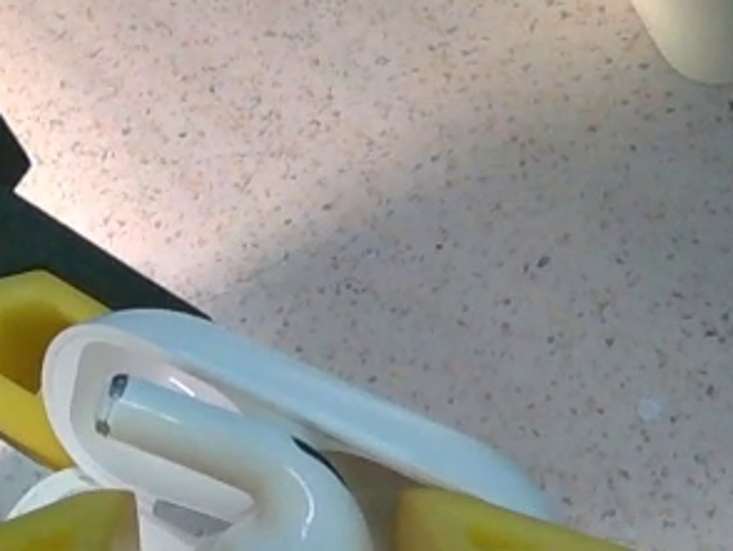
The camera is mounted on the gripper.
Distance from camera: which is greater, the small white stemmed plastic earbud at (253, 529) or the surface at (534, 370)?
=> the surface at (534, 370)
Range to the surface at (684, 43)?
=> 34.8cm
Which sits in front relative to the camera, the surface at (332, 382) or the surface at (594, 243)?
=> the surface at (332, 382)
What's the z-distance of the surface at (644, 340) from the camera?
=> 35.0cm
